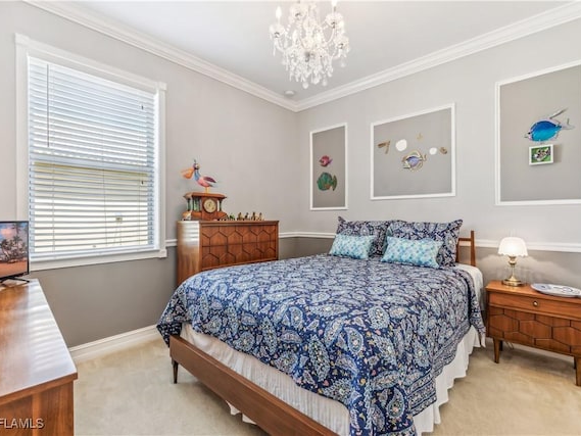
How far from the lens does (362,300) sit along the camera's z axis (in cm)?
151

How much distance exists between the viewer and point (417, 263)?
2.58 m

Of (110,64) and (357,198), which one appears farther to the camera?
(357,198)

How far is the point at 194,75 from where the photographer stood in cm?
332

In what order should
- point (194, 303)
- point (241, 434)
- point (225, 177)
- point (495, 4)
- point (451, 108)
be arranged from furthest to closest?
point (225, 177) → point (451, 108) → point (495, 4) → point (194, 303) → point (241, 434)

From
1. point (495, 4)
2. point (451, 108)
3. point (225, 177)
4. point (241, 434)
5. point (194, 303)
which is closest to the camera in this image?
point (241, 434)

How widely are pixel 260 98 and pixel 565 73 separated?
3152mm

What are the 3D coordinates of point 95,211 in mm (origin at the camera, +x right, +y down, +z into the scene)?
(-1712, -53, 2690)

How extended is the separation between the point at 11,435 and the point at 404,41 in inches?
142

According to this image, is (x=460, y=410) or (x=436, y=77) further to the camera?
(x=436, y=77)

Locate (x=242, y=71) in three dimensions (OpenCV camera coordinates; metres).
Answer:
(-0.56, -1.72, 3.54)

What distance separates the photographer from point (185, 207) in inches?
128

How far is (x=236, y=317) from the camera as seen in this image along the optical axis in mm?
1685

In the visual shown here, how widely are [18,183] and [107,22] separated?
1.54 meters

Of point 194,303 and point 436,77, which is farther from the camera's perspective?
point 436,77

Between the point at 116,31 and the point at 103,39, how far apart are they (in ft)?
0.45

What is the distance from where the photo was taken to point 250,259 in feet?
10.8

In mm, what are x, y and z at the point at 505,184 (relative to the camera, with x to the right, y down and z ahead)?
(2007, -313, 2715)

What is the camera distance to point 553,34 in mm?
2490

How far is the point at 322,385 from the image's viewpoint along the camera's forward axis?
126 centimetres

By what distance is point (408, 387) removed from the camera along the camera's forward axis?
1.26 metres

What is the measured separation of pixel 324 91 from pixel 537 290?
324cm

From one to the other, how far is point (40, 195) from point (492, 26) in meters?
4.12
